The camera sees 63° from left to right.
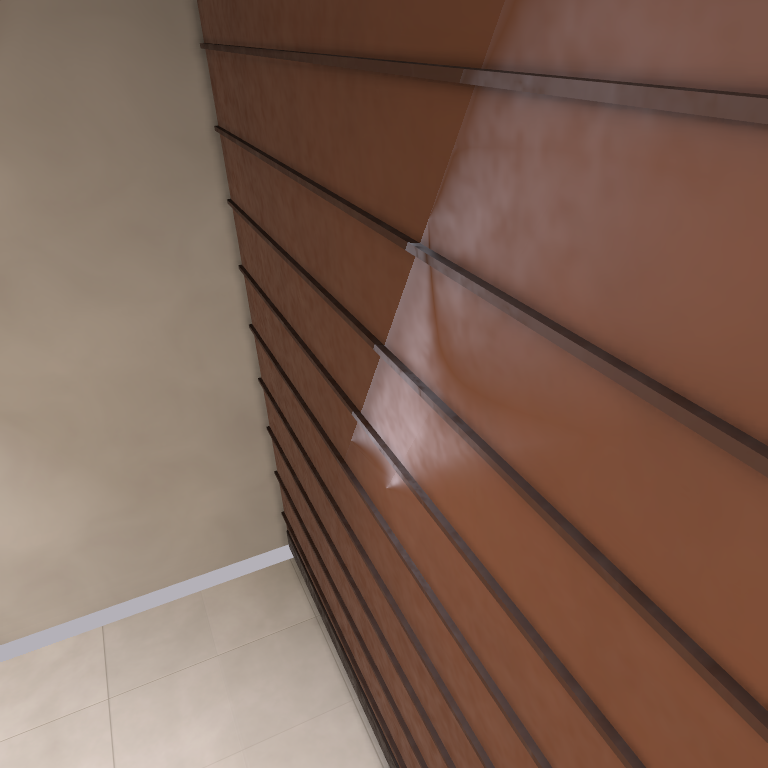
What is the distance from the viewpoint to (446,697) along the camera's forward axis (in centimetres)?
145.1

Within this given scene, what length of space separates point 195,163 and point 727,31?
2.110 meters

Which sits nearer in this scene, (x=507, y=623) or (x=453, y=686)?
(x=507, y=623)

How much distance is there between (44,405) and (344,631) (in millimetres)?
1463

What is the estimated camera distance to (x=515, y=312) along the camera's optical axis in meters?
0.788

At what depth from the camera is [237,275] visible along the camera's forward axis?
2.531 m

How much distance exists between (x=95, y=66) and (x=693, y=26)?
2066mm

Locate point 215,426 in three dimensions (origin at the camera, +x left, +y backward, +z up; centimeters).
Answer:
(74.7, -279.9, -18.8)

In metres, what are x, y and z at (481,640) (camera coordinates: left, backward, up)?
(-0.186, -1.204, -0.489)

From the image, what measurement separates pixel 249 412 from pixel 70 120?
1.326m

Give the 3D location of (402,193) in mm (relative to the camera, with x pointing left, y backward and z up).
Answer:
(-30, -1029, 311)

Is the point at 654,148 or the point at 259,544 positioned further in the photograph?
the point at 259,544

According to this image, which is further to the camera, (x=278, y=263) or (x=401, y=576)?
(x=278, y=263)

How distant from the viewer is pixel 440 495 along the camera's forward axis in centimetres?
120.9

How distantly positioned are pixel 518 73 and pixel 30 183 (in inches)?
77.32

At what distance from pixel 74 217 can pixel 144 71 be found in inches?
21.52

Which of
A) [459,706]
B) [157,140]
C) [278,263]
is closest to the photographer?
[459,706]

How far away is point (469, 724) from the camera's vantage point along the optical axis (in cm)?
139.2

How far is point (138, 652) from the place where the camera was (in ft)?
9.097

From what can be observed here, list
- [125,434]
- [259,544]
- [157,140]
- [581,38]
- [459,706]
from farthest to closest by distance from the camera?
[259,544], [125,434], [157,140], [459,706], [581,38]

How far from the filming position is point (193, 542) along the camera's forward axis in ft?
9.950

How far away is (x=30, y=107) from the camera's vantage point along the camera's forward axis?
2.002 m

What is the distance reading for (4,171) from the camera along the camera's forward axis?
204.9cm
